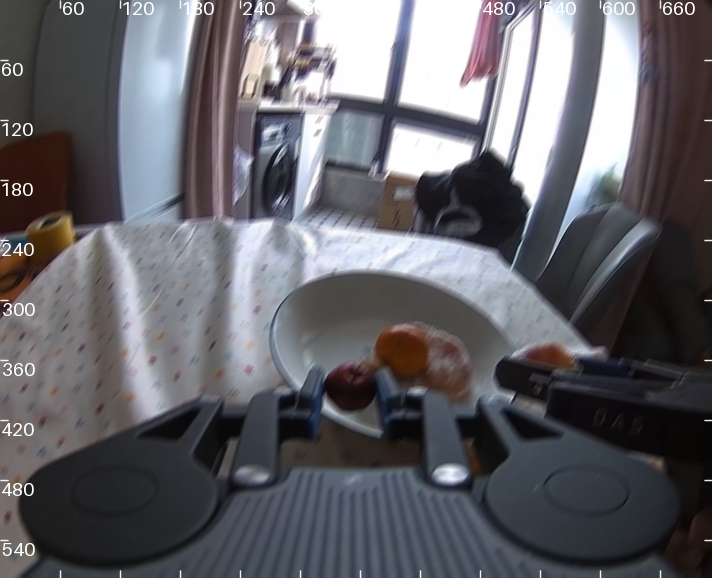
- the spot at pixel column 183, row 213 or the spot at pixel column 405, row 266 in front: the spot at pixel column 405, row 266
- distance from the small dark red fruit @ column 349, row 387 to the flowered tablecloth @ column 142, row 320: 25.2 centimetres
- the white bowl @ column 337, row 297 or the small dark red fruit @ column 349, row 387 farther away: the white bowl
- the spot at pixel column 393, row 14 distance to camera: 210.3 centimetres
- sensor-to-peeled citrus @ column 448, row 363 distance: 27.3 centimetres
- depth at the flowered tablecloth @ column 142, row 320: 27.9 centimetres
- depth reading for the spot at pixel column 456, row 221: 123.0 centimetres
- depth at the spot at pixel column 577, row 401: 10.5 centimetres
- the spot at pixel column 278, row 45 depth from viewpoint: 224.5 centimetres
